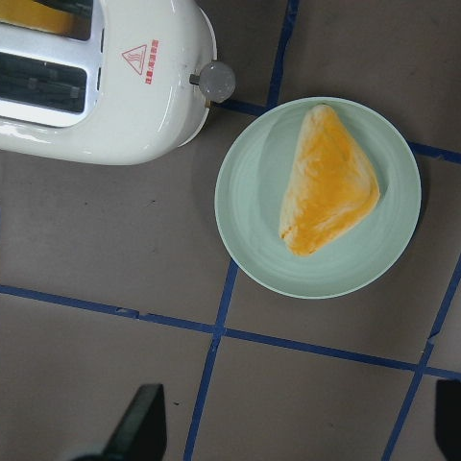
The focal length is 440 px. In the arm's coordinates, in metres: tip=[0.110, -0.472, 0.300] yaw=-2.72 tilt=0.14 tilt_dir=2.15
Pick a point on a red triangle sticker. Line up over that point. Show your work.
Red triangle sticker: at (137, 59)
Going straight down, the gripper lands at: (269, 219)
Offset right in the picture ≈ -0.082 m
Offset up in the picture ≈ 0.133 m
Picture right, in the arm's axes = (cos(yaw), sin(yaw)) = (cos(-2.72), sin(-2.72)) = (-0.912, -0.409)
Picture up, in the arm's axes = (-sin(yaw), cos(yaw)) = (0.409, -0.912)
Move = offset right · picture right + offset up · picture up = -0.082 · (-0.912, -0.409) + 0.133 · (0.409, -0.912) = (0.129, -0.088) m
Goal = tip + move = (0.110, -0.472) + (0.129, -0.088) = (0.239, -0.560) m
Length of the move = √(0.129² + (-0.088)²) = 0.156 m
Already lined up (within 0.02 m)? 0.156 ≥ 0.02, so no
